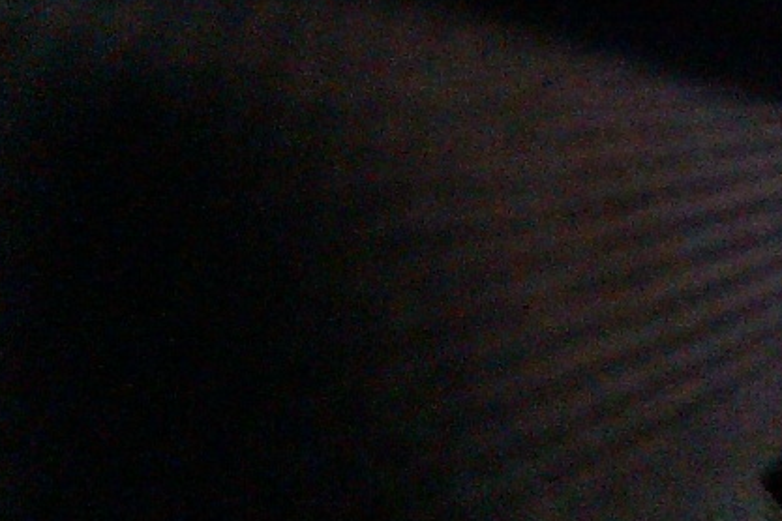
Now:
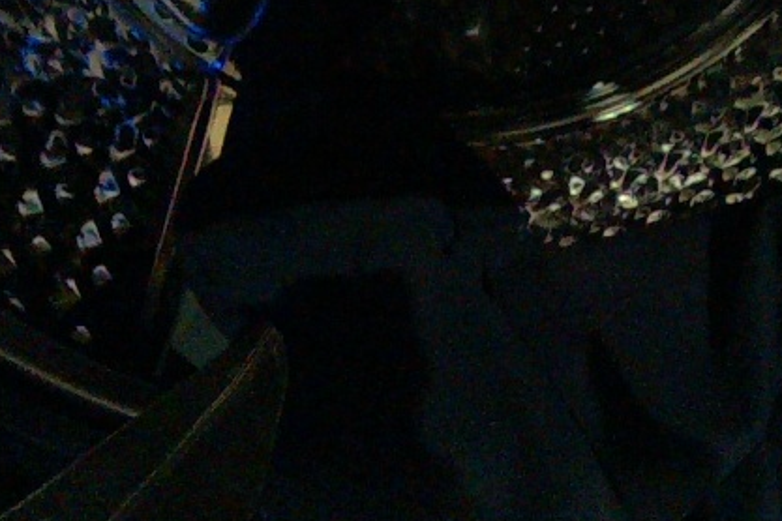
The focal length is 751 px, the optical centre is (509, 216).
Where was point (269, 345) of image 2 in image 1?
on the gripper
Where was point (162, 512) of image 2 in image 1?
on the gripper
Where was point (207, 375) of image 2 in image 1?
on the gripper
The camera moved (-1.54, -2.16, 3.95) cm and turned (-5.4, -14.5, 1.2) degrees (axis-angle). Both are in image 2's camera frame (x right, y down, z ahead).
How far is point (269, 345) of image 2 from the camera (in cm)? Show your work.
Match in image 1: it moves with the camera, so can't triangulate
Estimated depth ≈ 10.0 cm
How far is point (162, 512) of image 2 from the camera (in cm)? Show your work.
Match in image 1: it moves with the camera, so can't triangulate
Estimated depth ≈ 7.4 cm
